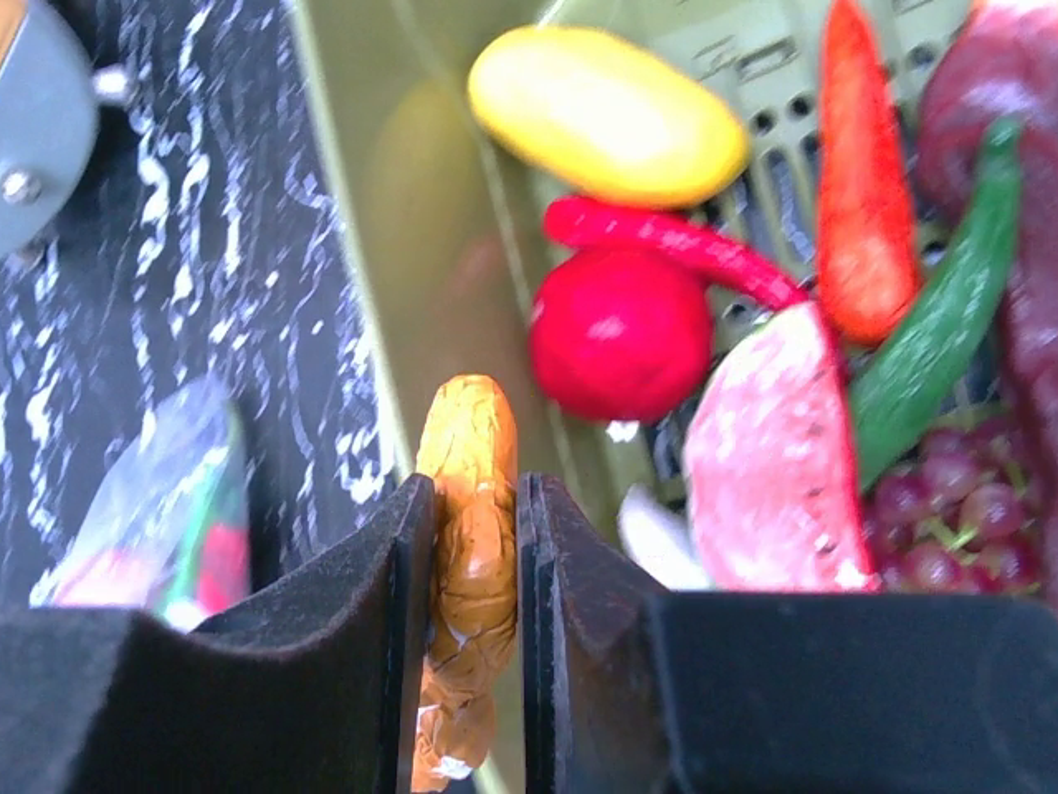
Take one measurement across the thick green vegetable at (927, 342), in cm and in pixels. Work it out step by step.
Physical span: about 11.3 cm
Opposite edges: (858, 474), (1019, 170)
Apparent span = sqrt((1019 - 858)^2 + (474 - 170)^2) = 344 px
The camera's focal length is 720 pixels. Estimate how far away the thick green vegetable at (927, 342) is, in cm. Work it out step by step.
Depth = focal length * physical span / apparent span = 720 * 11.3 / 344 = 23.7 cm
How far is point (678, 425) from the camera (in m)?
0.321
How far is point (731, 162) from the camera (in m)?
0.289
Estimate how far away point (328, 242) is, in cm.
43.7
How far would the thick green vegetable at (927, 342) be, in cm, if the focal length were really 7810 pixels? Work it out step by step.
Depth = focal length * physical span / apparent span = 7810 * 11.3 / 344 = 256.5 cm
